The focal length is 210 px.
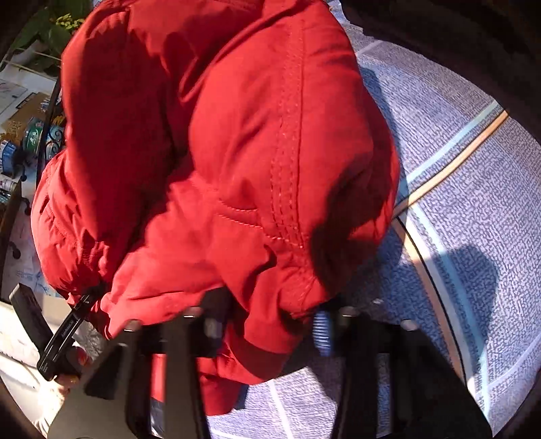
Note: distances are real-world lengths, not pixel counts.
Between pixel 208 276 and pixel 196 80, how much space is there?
100 mm

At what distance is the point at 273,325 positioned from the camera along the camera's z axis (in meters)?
0.080

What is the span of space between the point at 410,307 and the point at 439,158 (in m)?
0.102

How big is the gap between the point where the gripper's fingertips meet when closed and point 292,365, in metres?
0.084

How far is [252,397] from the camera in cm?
14.4

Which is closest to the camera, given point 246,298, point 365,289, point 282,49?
point 282,49

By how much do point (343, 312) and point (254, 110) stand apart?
0.270 feet

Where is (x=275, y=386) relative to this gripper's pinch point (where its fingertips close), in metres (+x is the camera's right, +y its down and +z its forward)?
(0.004, 0.109, 0.009)

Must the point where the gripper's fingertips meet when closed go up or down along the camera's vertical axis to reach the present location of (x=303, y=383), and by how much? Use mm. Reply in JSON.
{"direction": "down", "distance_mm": 93}

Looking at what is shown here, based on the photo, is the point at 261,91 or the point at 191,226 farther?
the point at 191,226

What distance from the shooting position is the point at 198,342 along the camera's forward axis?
0.225 feet

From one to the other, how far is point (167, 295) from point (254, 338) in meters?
0.052

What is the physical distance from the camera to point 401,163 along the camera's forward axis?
0.396 feet

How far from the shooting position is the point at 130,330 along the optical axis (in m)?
0.061

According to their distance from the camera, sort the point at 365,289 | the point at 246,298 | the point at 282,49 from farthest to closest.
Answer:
the point at 365,289, the point at 246,298, the point at 282,49

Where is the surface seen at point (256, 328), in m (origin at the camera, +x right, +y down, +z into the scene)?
(-0.005, 0.047, 0.082)

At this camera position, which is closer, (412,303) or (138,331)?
(138,331)

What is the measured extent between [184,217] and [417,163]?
5.95 inches

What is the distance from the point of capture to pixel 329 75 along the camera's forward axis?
0.052 metres

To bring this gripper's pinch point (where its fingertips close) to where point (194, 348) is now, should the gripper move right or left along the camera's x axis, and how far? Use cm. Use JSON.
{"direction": "left", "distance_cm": 2.8}

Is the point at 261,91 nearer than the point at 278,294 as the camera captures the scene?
Yes

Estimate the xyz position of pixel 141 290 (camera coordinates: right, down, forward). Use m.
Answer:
(-0.074, 0.041, 0.099)

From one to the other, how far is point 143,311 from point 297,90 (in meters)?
0.128

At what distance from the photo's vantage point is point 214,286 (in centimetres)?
9.9

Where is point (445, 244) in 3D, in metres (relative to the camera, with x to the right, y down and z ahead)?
(0.109, 0.016, 0.093)

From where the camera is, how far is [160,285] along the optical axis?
0.098 m

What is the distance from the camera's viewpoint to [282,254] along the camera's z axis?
0.258 ft
